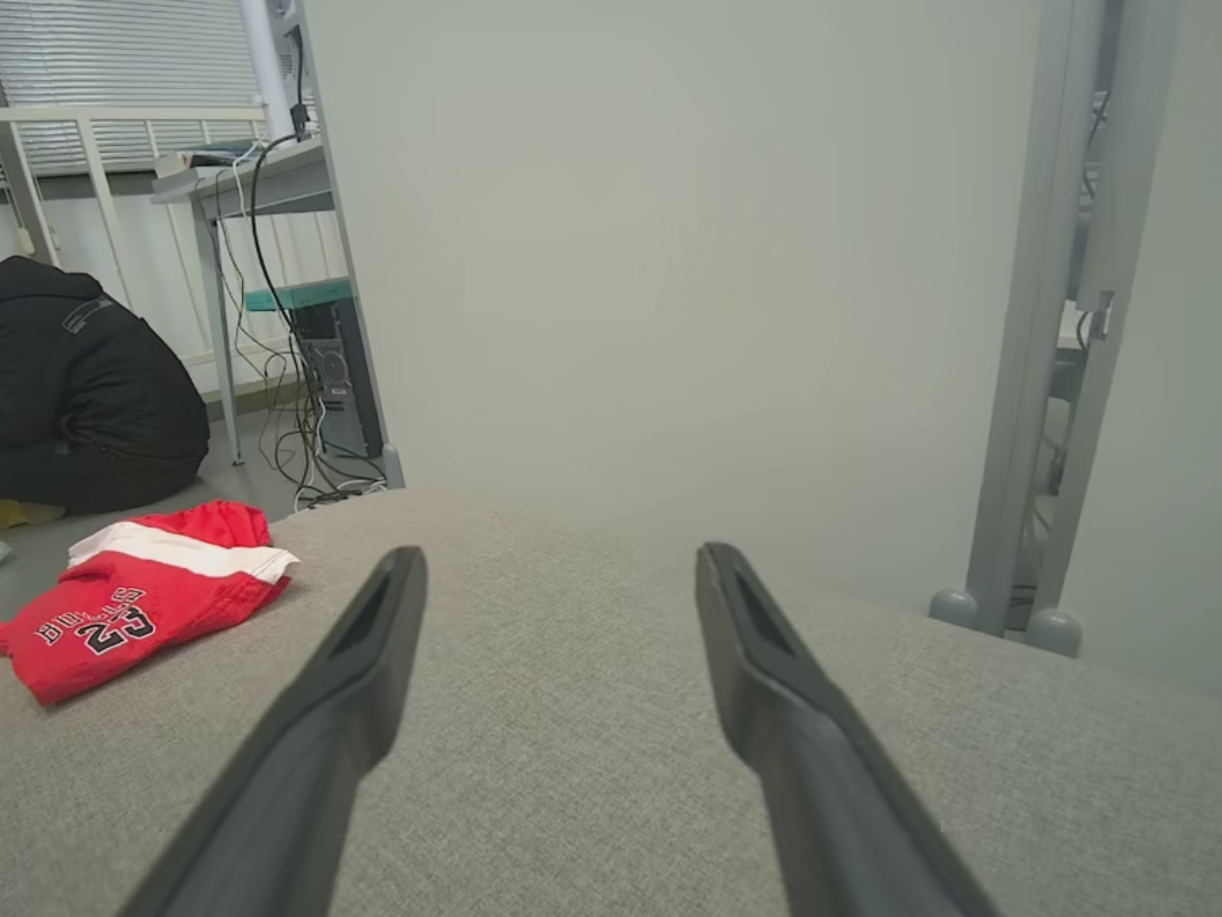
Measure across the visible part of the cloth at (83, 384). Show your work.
True size ~ 40.4 cm
Opposite edges: (72, 441), (103, 292)
Size in pixels = sqrt((103 - 72)**2 + (441 - 292)**2) = 152 px
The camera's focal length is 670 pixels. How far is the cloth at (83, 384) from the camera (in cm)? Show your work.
Depth = focal length * true size / size in pixels = 670 * 40.4 / 152 = 178.1 cm
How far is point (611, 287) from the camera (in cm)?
75.9
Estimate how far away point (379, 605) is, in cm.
9.3
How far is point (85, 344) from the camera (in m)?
1.67
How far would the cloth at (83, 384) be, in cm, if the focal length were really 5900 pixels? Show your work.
Depth = focal length * true size / size in pixels = 5900 * 40.4 / 152 = 1568.2 cm
